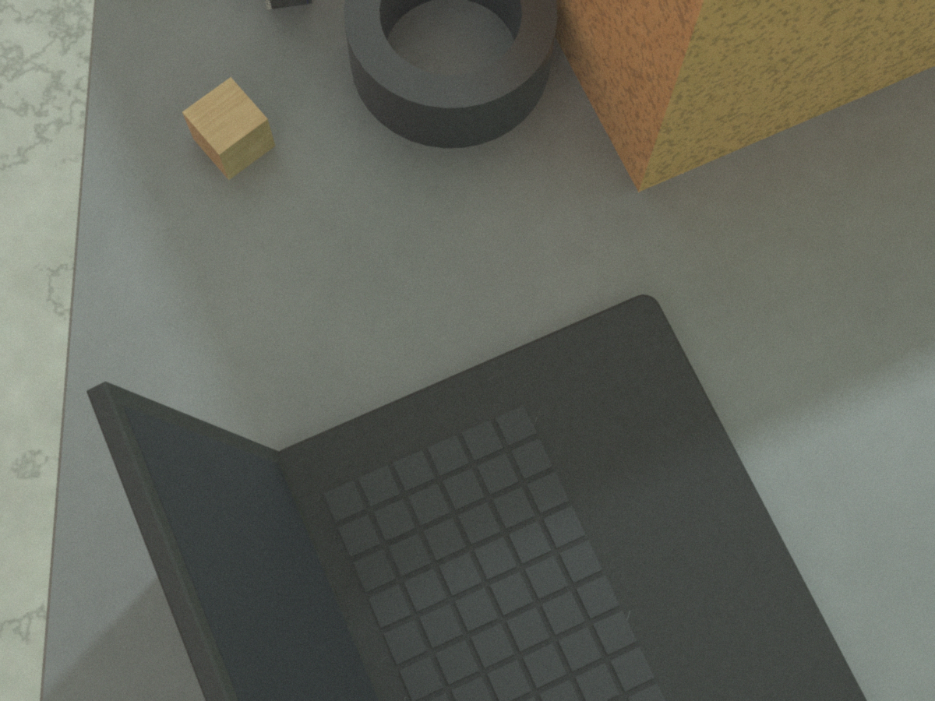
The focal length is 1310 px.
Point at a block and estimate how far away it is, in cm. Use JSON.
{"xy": [229, 128], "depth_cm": 69.6}
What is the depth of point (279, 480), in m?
0.641
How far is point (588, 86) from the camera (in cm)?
73.0
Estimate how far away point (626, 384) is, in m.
0.679
